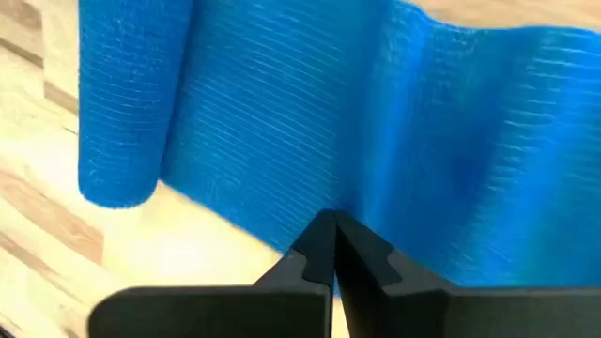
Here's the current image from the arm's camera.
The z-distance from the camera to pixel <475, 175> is 8.9 cm.
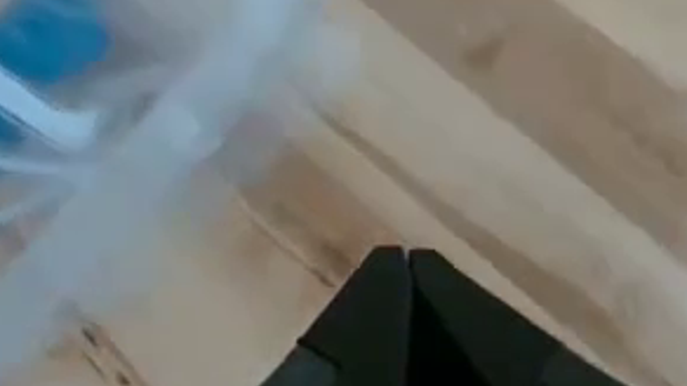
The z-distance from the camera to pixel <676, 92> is 26.0 cm.
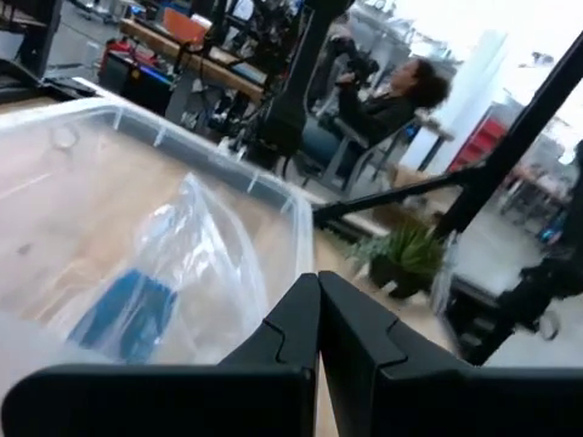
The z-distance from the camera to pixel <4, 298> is 30.5 cm.
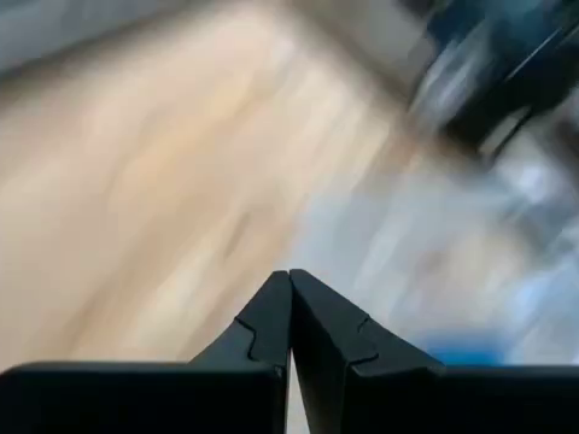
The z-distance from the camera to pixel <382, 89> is 65.9 cm.
